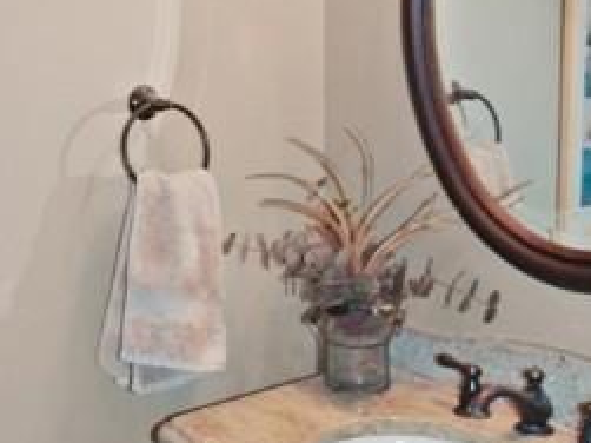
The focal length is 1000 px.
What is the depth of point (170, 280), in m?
1.566
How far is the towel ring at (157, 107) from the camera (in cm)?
160.9
